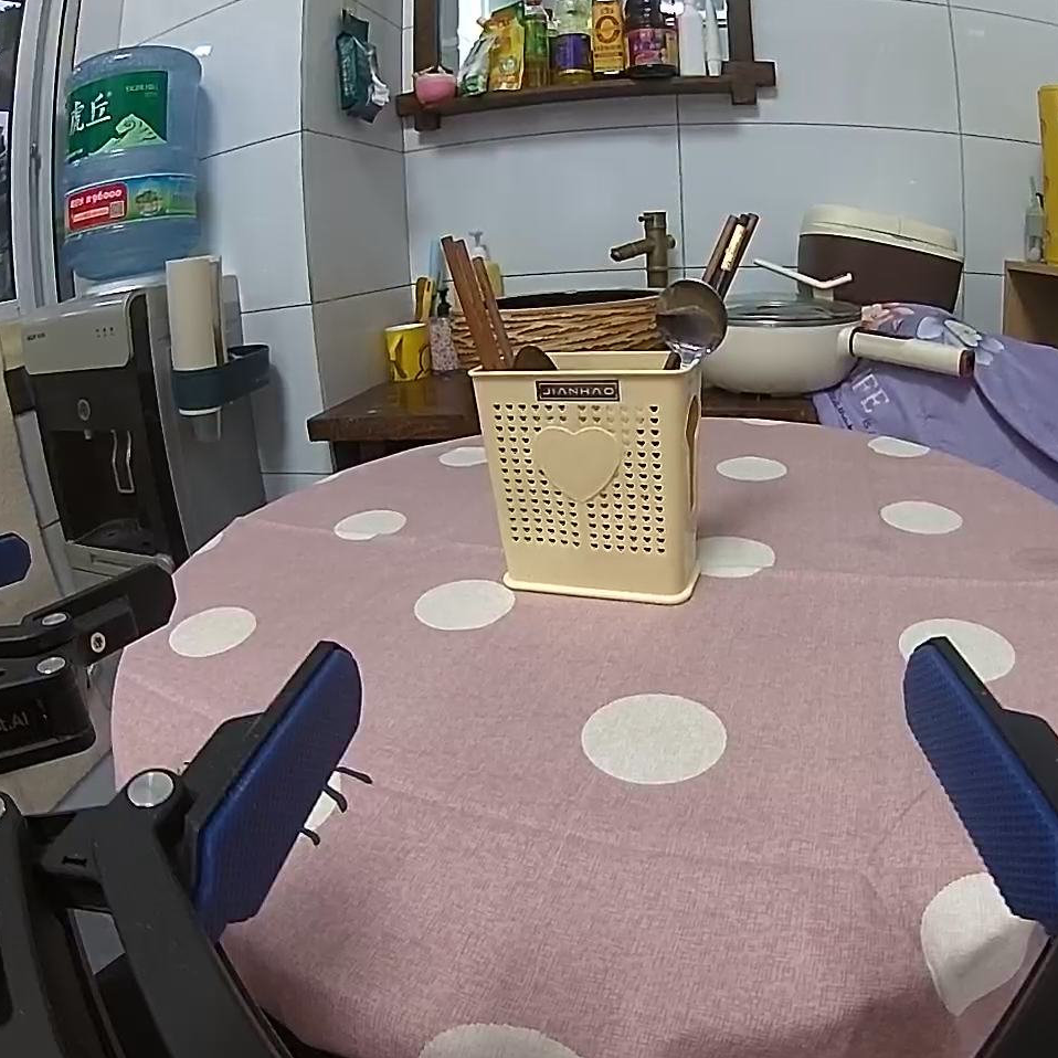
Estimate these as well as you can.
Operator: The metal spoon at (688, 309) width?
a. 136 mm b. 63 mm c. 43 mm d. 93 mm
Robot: c. 43 mm
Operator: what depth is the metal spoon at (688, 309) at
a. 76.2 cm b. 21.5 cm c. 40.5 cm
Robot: c. 40.5 cm
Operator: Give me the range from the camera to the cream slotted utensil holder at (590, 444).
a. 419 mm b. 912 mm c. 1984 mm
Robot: a. 419 mm
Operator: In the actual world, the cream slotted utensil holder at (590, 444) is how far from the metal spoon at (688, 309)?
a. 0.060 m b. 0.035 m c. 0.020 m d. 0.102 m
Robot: d. 0.102 m
